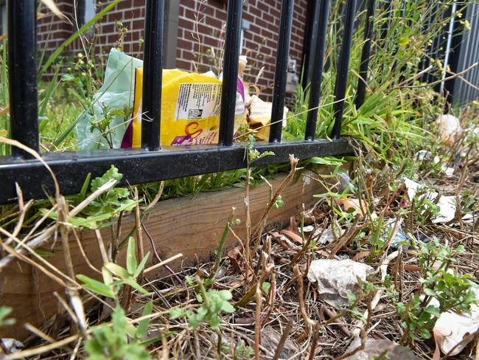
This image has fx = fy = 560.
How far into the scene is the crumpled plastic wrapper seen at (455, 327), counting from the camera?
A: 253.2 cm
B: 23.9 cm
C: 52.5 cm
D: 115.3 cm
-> C
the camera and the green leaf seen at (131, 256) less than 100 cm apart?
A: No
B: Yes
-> B
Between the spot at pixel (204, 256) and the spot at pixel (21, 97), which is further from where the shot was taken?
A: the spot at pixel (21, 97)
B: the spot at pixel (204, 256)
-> B
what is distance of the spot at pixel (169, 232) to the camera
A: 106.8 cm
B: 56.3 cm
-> B
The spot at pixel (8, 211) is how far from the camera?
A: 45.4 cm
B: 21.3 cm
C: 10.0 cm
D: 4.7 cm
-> A
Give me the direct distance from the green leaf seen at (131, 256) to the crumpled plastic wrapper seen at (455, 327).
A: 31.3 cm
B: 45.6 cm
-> A
